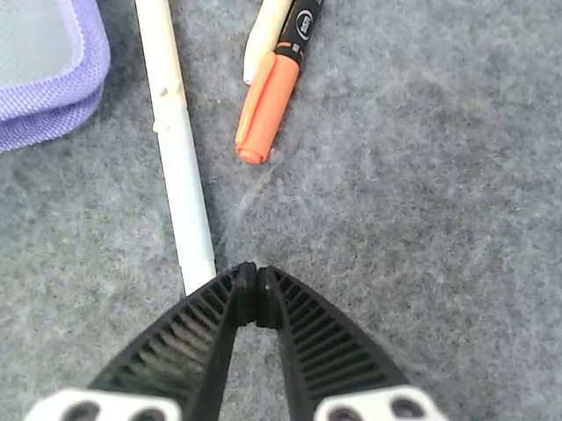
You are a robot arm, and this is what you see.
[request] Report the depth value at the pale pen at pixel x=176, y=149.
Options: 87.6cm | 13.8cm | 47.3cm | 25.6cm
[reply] 13.8cm
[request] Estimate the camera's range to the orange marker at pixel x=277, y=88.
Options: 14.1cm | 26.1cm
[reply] 14.1cm
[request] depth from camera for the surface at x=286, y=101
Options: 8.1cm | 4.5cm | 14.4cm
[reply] 14.4cm
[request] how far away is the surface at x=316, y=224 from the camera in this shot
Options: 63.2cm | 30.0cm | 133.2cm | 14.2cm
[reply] 14.2cm
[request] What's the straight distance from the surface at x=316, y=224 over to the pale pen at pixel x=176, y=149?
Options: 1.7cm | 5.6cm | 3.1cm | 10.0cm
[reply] 5.6cm
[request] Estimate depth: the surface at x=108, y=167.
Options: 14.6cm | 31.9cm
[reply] 14.6cm
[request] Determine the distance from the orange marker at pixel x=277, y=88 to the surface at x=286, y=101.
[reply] 0.6cm.
